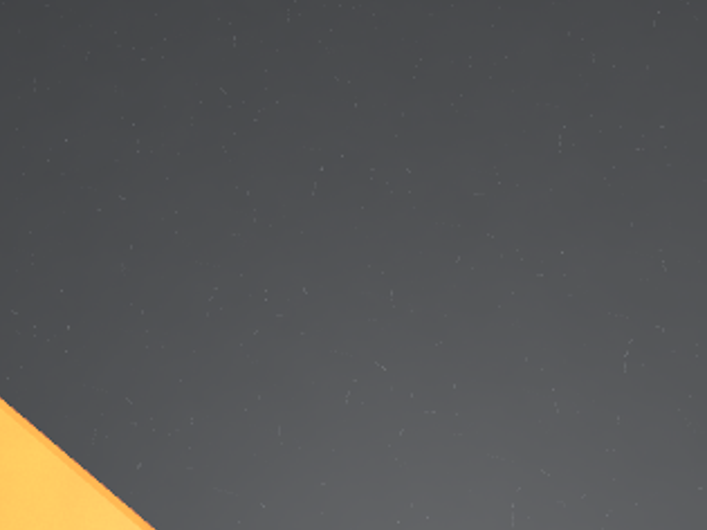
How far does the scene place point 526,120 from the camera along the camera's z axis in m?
1.105

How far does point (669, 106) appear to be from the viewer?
3.627ft

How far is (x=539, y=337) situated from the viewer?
37.63 inches

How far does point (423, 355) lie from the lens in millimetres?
948

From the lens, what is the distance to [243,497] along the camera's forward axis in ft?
2.843

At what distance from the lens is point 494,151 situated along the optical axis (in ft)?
3.555

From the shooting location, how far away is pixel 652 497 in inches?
34.06

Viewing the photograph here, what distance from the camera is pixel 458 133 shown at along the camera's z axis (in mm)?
1099

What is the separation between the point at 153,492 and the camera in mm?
870
